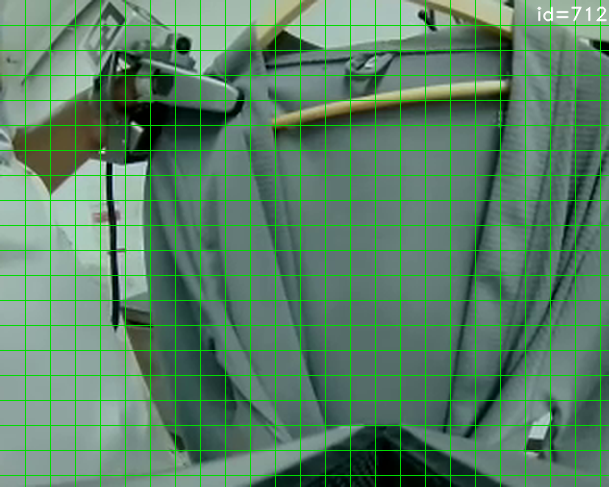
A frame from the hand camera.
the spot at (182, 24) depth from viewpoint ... 1.349 m
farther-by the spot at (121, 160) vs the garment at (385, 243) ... 0.084 m
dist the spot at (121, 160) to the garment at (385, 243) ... 0.270 m
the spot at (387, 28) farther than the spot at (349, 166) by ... 0.699 m
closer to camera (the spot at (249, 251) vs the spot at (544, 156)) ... the spot at (544, 156)
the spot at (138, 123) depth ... 0.282 m
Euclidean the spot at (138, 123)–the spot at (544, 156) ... 0.348 m
